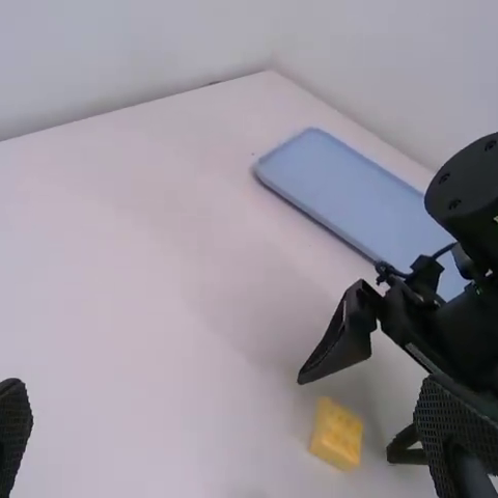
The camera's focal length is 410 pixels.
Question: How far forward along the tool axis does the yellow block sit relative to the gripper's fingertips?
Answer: 144 mm

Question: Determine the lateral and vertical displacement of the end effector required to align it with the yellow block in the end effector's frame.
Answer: Right by 87 mm, then down by 179 mm

